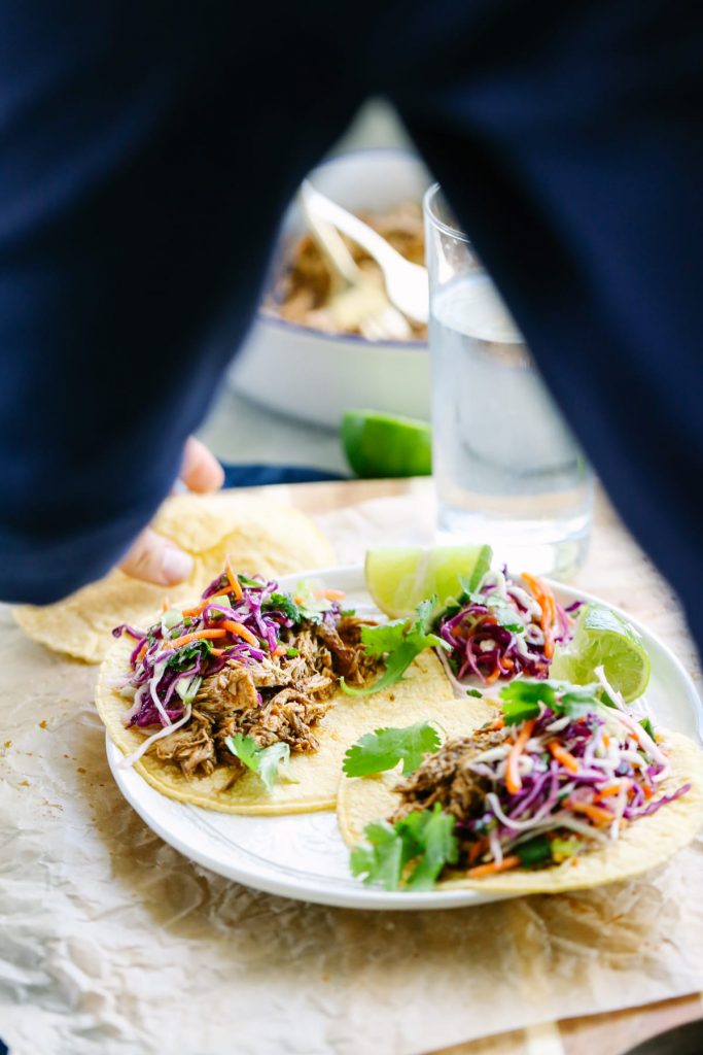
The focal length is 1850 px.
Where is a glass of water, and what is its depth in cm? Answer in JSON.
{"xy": [497, 422], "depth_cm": 78.1}
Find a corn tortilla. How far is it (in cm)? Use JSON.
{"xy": [305, 768], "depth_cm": 65.6}
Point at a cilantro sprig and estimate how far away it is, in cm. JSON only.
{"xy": [397, 647], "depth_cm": 69.9}
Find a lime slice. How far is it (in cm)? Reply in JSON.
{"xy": [422, 574], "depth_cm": 72.8}
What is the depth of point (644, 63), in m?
0.432
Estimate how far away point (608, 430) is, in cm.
44.7
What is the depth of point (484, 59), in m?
0.432
